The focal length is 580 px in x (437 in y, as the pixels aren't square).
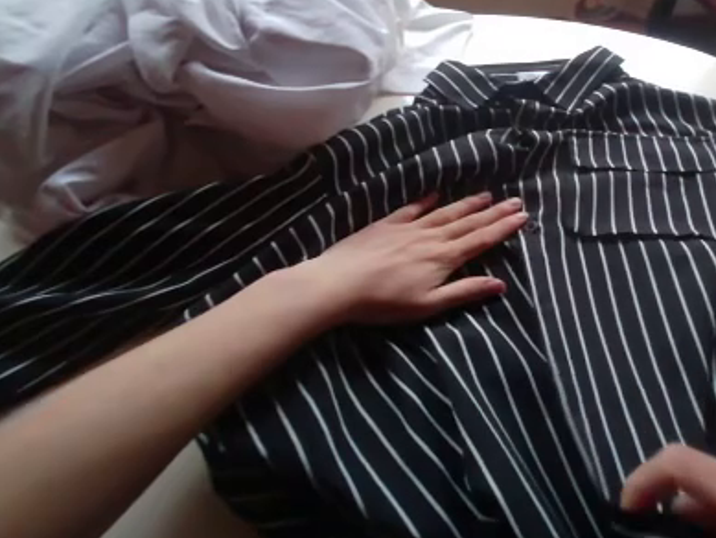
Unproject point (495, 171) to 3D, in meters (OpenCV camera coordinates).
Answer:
(0.104, -0.097, 0.441)

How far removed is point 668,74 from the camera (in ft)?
1.571

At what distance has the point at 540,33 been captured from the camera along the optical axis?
57.2cm

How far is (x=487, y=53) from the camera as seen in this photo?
21.96 inches

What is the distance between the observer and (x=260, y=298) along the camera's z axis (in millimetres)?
355

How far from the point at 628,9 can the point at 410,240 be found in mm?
1476

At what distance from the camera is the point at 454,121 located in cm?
47.5

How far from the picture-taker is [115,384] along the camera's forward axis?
0.323 m

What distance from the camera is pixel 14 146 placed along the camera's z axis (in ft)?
1.451

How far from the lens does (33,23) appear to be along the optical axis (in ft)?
1.428

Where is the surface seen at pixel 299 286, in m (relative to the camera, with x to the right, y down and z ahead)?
(-0.030, 0.011, 0.363)

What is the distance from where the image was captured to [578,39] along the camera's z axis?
0.558 meters

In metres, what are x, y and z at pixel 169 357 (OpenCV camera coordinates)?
(-0.082, 0.050, 0.330)
